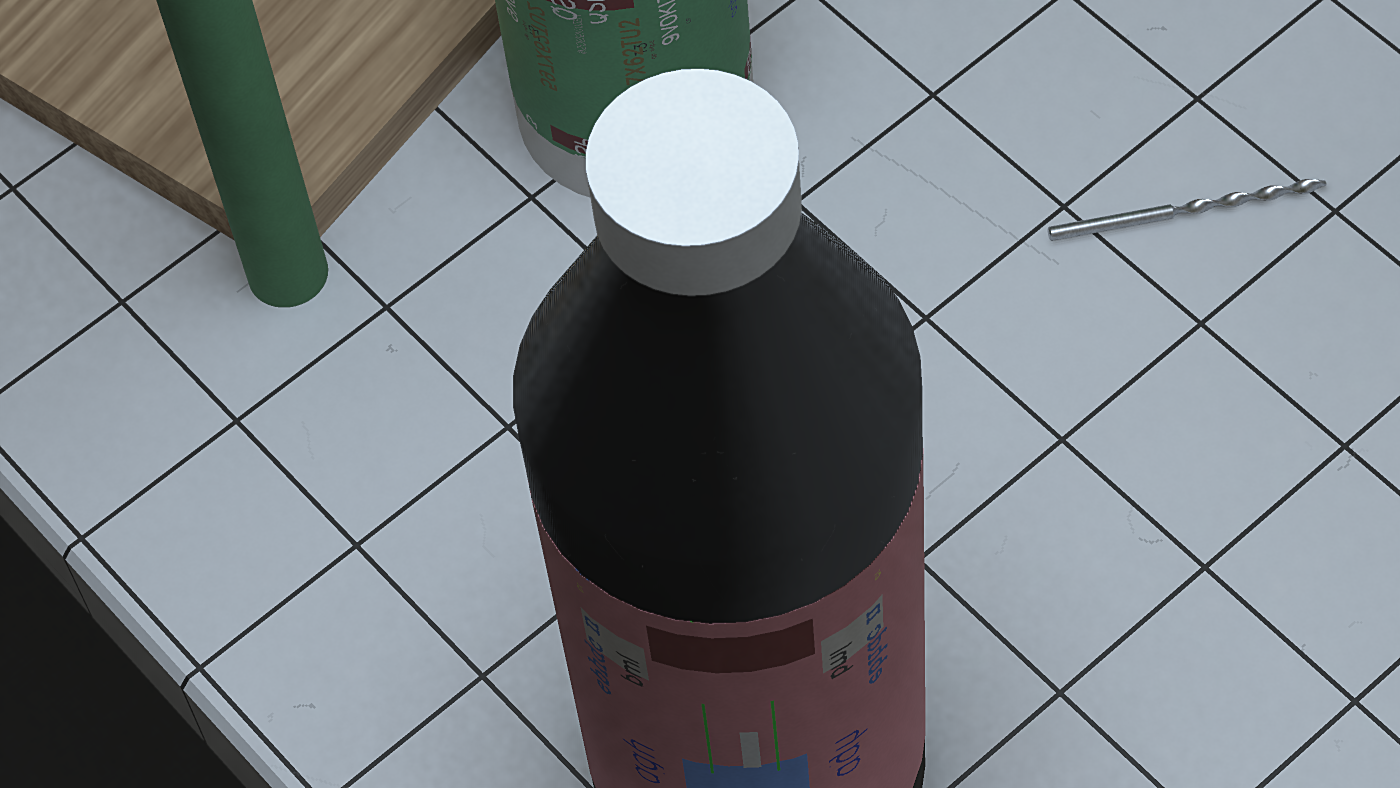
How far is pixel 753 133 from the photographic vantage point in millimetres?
479

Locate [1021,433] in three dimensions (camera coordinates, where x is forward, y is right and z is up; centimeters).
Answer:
(68.7, 6.5, -0.8)

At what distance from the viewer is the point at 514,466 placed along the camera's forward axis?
27.17 inches

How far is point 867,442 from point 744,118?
61 mm

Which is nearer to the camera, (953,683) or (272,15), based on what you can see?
(953,683)

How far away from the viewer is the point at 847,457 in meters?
0.513

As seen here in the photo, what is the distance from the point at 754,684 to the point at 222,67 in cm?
17.1

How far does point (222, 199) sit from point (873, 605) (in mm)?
198

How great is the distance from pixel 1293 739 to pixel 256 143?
0.757 feet

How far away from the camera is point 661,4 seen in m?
0.664

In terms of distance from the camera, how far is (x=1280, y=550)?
0.670 m

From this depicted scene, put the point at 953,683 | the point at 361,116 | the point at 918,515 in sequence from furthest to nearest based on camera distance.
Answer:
the point at 361,116, the point at 953,683, the point at 918,515

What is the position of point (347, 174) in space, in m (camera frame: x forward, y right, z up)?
(0.718, -0.074, 0.046)

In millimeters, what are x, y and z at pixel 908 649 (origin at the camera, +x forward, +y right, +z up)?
(582, 36, -44)

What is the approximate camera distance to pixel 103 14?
2.428 feet

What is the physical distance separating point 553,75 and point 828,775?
171mm

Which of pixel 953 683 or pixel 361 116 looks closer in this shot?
pixel 953 683

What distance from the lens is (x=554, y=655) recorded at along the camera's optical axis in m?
0.668

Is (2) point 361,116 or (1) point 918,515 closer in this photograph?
(1) point 918,515

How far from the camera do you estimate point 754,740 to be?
570 millimetres

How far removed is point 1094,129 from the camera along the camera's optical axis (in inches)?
28.48

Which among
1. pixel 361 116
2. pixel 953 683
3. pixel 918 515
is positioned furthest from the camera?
pixel 361 116

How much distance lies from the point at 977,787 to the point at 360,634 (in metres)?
0.126
